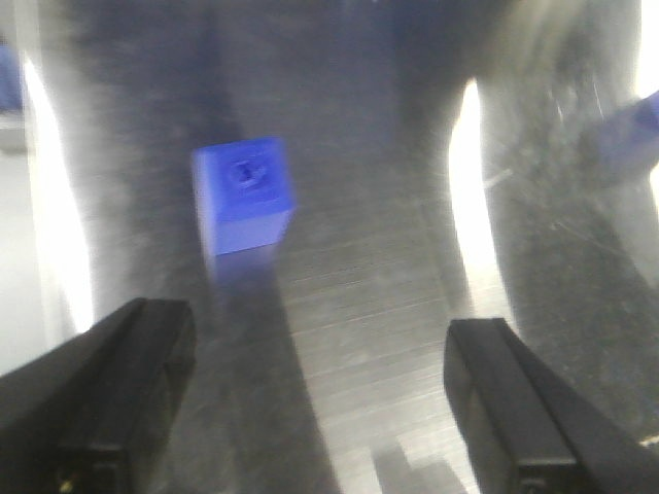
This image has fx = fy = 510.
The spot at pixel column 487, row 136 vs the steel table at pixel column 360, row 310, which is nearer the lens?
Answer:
The steel table at pixel column 360, row 310.
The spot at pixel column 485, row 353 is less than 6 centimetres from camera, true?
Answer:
No.
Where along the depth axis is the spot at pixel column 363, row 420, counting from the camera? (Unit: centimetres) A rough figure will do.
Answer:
31 centimetres.
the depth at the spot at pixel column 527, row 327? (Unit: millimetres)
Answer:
355 millimetres.
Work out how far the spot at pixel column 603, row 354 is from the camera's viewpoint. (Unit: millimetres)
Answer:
362 millimetres.
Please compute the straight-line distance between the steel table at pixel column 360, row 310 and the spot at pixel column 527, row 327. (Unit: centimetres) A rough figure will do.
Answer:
12 centimetres.
